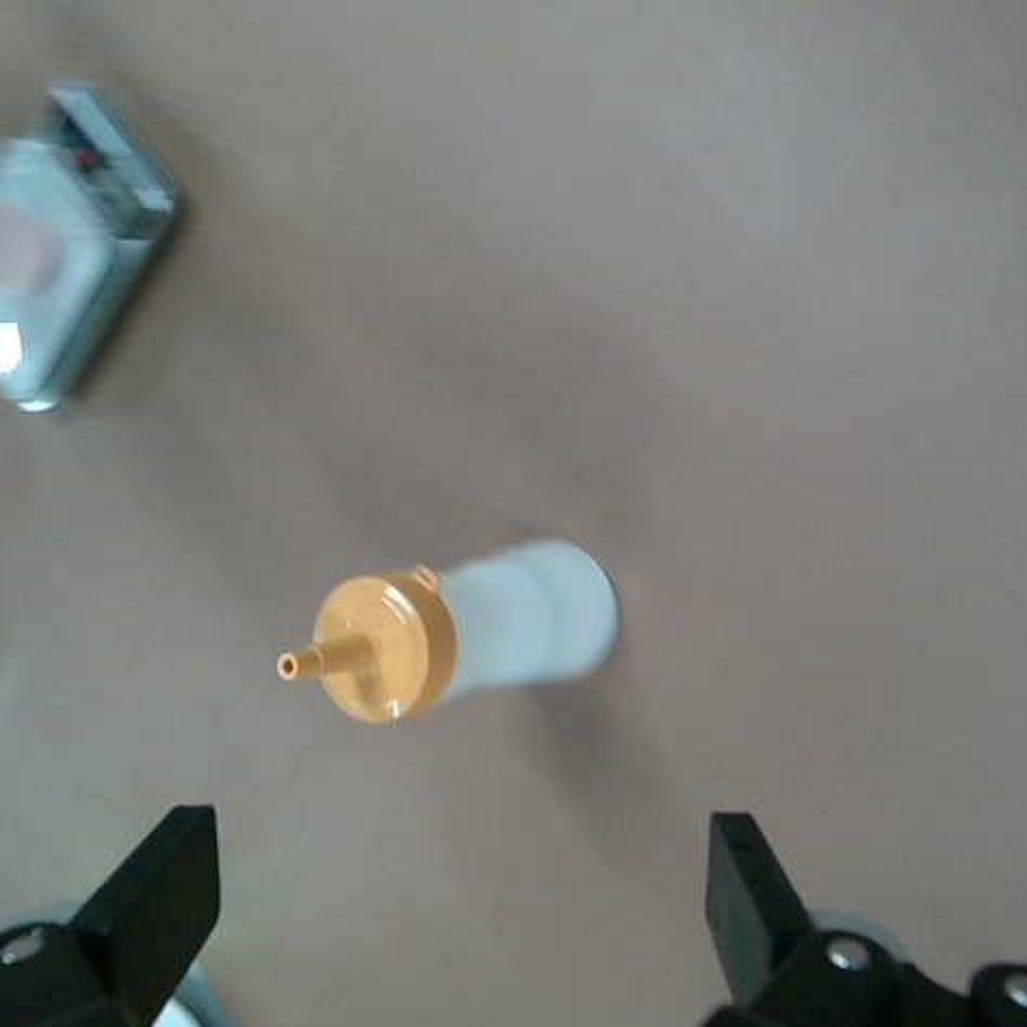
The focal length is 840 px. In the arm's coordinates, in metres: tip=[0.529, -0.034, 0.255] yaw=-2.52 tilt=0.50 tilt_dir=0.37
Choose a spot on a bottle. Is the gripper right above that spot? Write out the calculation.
Bottle: pixel (523, 616)
Spot straight below the gripper: (756, 649)
Error right in the image ≈ -0.077 m
Error up in the image ≈ 0.021 m
Image right, in the arm's axes = (cos(yaw), sin(yaw)) = (cos(-2.52), sin(-2.52)) = (-0.813, -0.582)
Image up, in the arm's axes = (-sin(yaw), cos(yaw)) = (0.582, -0.813)
Move = error right × image right + error up × image up = -0.077 × (-0.813, -0.582) + 0.021 × (0.582, -0.813) = (0.075, 0.028) m
New position = tip + move = (0.529, -0.034) + (0.075, 0.028) = (0.604, -0.006) m
Distance to move = √(0.075² + 0.028²) = 0.080 m
Lined up (within 0.02 m)? 0.080 ≥ 0.02, so no
